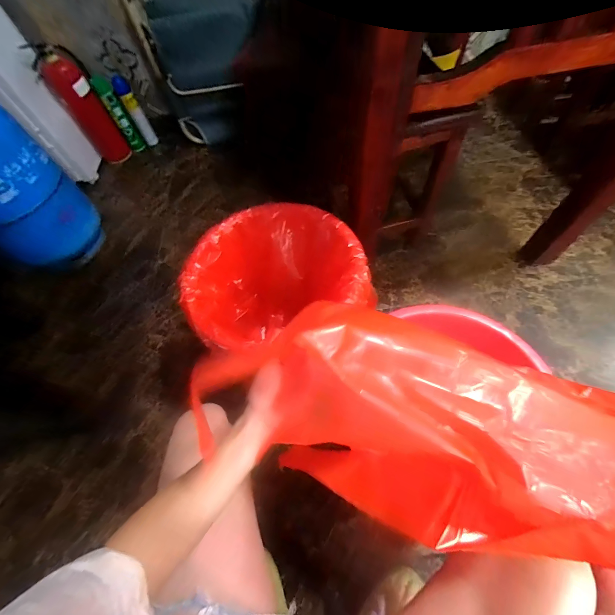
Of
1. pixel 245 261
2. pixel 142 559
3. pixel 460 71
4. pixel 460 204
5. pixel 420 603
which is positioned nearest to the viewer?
pixel 142 559

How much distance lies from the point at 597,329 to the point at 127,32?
2.052 metres

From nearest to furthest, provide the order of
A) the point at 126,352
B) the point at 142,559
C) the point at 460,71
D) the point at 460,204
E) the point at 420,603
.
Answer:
the point at 142,559 < the point at 420,603 < the point at 460,71 < the point at 126,352 < the point at 460,204

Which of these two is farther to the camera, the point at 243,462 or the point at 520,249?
the point at 520,249

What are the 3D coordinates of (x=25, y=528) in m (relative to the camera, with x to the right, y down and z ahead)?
(-0.735, 0.575, 0.767)

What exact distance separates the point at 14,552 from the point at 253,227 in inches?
40.22

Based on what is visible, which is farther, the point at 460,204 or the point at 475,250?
the point at 460,204

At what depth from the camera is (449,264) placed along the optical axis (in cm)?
99.2

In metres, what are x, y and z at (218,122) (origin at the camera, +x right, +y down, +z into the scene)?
(-0.428, -0.889, 1.414)

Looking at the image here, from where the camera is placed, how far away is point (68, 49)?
3.851ft

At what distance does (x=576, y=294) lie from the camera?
2.966ft

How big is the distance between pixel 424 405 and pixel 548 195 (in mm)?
1288

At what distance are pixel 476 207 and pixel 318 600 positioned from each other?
1.279m

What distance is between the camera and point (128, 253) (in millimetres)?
1175

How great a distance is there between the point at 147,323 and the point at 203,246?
19.24 inches

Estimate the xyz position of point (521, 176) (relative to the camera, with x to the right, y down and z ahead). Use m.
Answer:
(0.854, -0.525, 1.177)

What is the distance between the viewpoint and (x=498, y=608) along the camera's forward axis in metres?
0.353

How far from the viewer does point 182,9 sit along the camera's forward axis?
3.633 feet

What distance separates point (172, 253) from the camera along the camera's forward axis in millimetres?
1121

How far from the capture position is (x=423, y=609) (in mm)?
396

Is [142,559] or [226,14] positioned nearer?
[142,559]

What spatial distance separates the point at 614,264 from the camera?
3.124 ft

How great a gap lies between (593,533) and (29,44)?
7.032 feet
